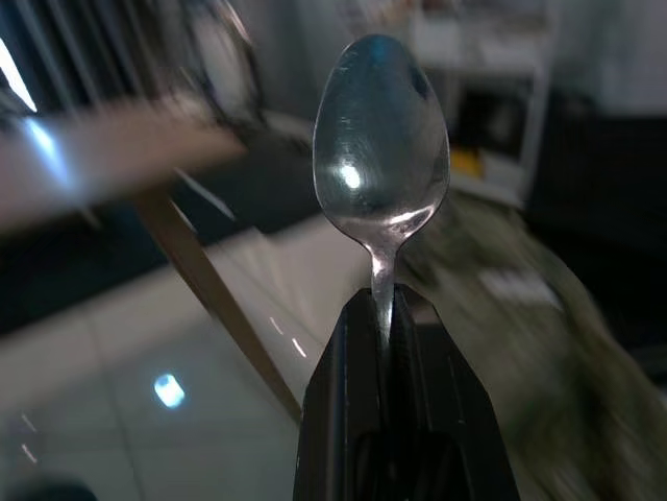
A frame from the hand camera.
Estimate the camera's range to the spot at pixel column 354, row 97. Answer in metres.
Answer:
0.131
If you measured straight from the spot at pixel column 372, row 227 to the metal spoon at column 381, row 136 with a ruler, what would you get (metres)?
Answer:
0.027
i need the depth for the metal spoon at column 381, row 136
Answer in metres.
Answer:
0.125
